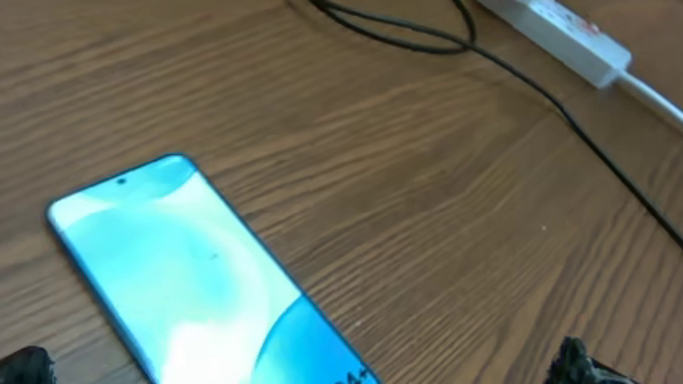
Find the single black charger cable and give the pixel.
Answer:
[661,218]

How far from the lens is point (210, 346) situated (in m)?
0.208

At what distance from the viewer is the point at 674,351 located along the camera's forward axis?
30.7cm

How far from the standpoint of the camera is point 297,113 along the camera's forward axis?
13.05 inches

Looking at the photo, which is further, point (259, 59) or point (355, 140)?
point (259, 59)

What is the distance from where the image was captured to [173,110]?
297mm

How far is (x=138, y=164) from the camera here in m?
0.263

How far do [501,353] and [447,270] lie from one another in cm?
5.0

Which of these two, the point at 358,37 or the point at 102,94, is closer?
the point at 102,94

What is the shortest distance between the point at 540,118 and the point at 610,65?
0.111m

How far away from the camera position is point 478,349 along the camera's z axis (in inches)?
10.30

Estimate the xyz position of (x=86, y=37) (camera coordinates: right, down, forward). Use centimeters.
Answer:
(-15.9, -9.7, 31.2)

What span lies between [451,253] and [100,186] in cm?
19.0

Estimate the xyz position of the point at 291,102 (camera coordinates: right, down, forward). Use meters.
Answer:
(-0.033, -0.059, 0.336)

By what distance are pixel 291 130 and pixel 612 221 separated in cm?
23.2

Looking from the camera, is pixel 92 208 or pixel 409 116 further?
pixel 409 116

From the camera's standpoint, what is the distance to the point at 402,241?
291mm

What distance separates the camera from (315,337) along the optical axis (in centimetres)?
22.5
